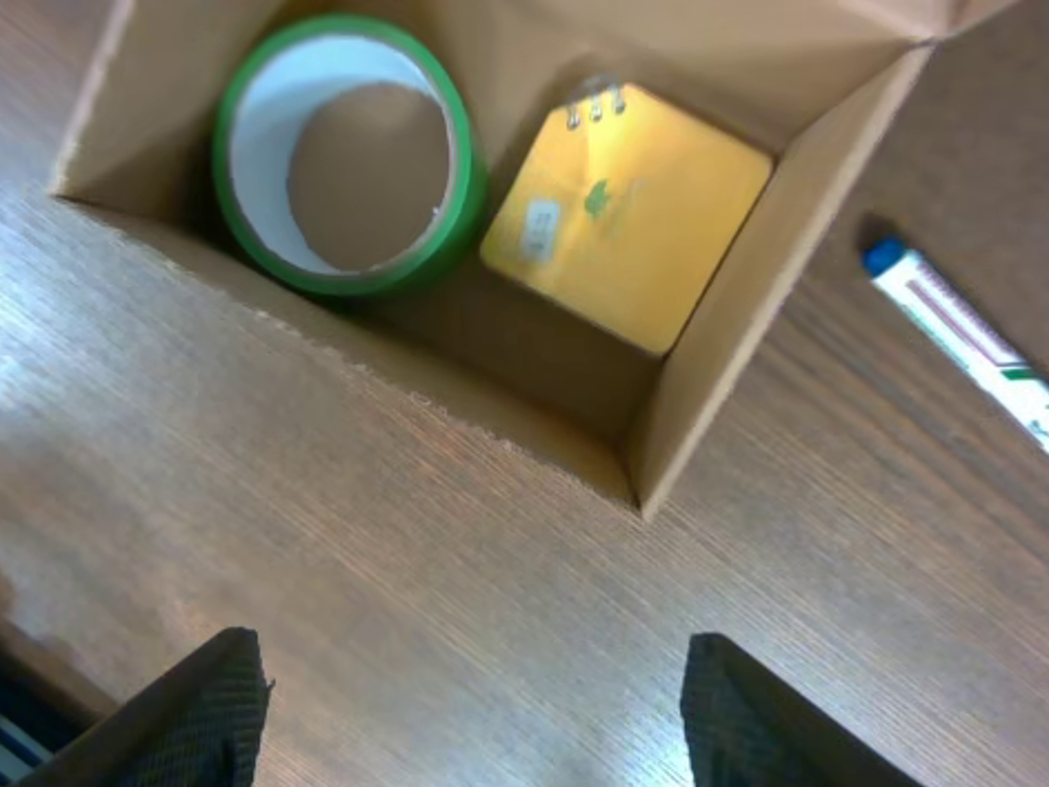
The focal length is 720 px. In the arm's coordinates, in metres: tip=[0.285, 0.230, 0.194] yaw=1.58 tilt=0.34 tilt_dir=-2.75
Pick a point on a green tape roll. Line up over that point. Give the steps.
Green tape roll: at (336, 54)
Spot straight below the gripper: (542, 428)
Gap right in the picture ≈ -0.073 m
Gap up in the picture ≈ 0.137 m
Picture right, in the arm's axes = (cos(yaw), sin(yaw)) = (cos(1.58), sin(1.58)) = (-0.009, 1.000)
Picture up, in the arm's axes = (-sin(yaw), cos(yaw)) = (-1.000, -0.009)
Move = gap right · picture right + gap up · picture up = -0.073 · (-0.009, 1.000) + 0.137 · (-1.000, -0.009) = (-0.136, -0.074) m
Goal = tip + move = (0.285, 0.230) + (-0.136, -0.074) = (0.149, 0.156) m
Distance to move = √((-0.136)² + (-0.074)²) = 0.155 m
Lined up to begin with (within 0.02 m)? 0.155 ≥ 0.02, so no
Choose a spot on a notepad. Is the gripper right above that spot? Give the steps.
Notepad: at (638, 187)
Spot straight below the gripper: (542, 428)
Gap right in the picture ≈ 0.034 m
Gap up in the picture ≈ 0.092 m
Picture right, in the arm's axes = (cos(yaw), sin(yaw)) = (cos(1.58), sin(1.58)) = (-0.009, 1.000)
Picture up, in the arm's axes = (-sin(yaw), cos(yaw)) = (-1.000, -0.009)
Move = gap right · picture right + gap up · picture up = 0.034 · (-0.009, 1.000) + 0.092 · (-1.000, -0.009) = (-0.092, 0.033) m
Goal = tip + move = (0.285, 0.230) + (-0.092, 0.033) = (0.193, 0.263) m
Distance to move = √((-0.092)² + 0.033²) = 0.098 m
Lined up (within 0.02 m)? 0.098 ≥ 0.02, so no
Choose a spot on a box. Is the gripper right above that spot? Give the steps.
Box: at (796, 70)
Spot straight below the gripper: (542, 428)
Gap right in the picture ≈ 0.074 m
Gap up in the picture ≈ 0.116 m
Picture right, in the arm's axes = (cos(yaw), sin(yaw)) = (cos(1.58), sin(1.58)) = (-0.009, 1.000)
Picture up, in the arm's axes = (-sin(yaw), cos(yaw)) = (-1.000, -0.009)
Move = gap right · picture right + gap up · picture up = 0.074 · (-0.009, 1.000) + 0.116 · (-1.000, -0.009) = (-0.117, 0.073) m
Goal = tip + move = (0.285, 0.230) + (-0.117, 0.073) = (0.168, 0.303) m
Distance to move = √((-0.117)² + 0.073²) = 0.138 m
Lined up (within 0.02 m)? 0.138 ≥ 0.02, so no
